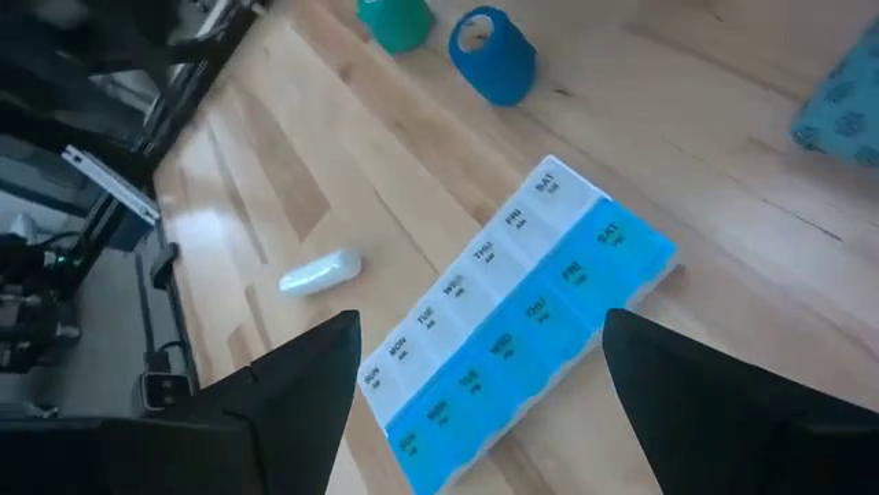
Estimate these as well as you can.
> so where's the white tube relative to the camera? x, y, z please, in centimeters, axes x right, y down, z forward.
-8.4, 1.4, 35.0
